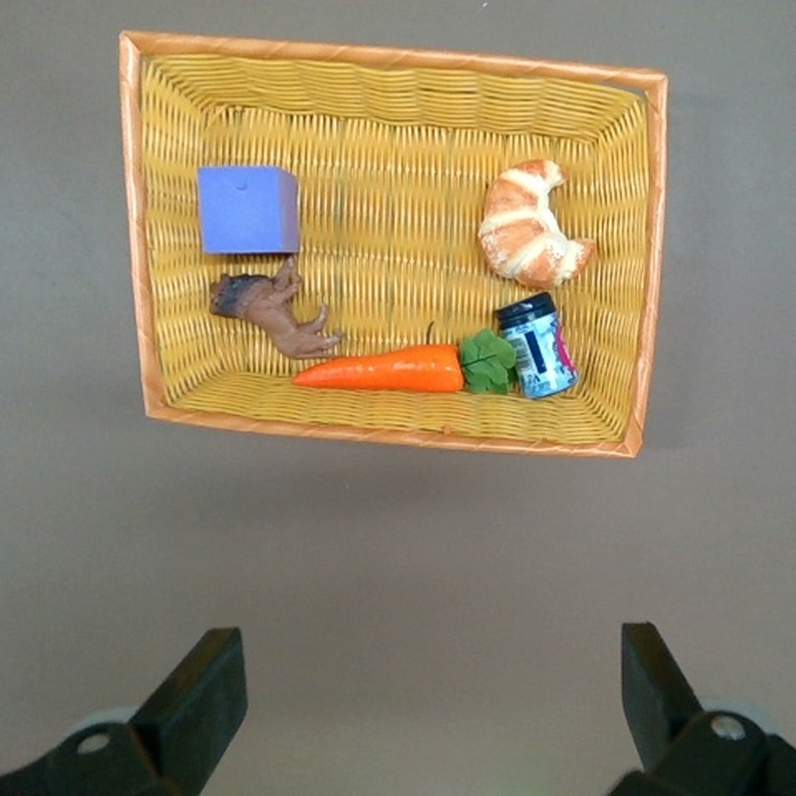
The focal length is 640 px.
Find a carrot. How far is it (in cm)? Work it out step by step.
Location: (420, 368)
Edges: (319, 363), (462, 369)
Size in the image = √((462 - 319)² + (369 - 363)²) = 143 px
Real size ≈ 12.1 cm
Depth = focal length · real size / size in the image = 640 · 12.1 / 143 = 54.2 cm
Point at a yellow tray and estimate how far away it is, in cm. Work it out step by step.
Location: (395, 140)
Edges: (129, 229), (661, 263)
Size in the image = √((661 - 129)² + (263 - 229)²) = 533 px
Real size ≈ 39.6 cm
Depth = focal length · real size / size in the image = 640 · 39.6 / 533 = 47.5 cm
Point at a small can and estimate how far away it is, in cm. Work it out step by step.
Location: (528, 322)
Edges: (521, 301), (552, 394)
Size in the image = √((552 - 521)² + (394 - 301)²) = 98 px
Real size ≈ 7.8 cm
Depth = focal length · real size / size in the image = 640 · 7.8 / 98 = 50.9 cm
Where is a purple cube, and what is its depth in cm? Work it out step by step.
Location: (247, 203)
Edges: (199, 209), (296, 209)
Size in the image = 296 - 199 = 97 px
Real size ≈ 7.0 cm
Depth = focal length · real size / size in the image = 640 · 7.0 / 97 = 46.2 cm
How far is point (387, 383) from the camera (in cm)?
53.6
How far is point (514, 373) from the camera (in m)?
0.537
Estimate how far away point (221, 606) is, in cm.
60.2
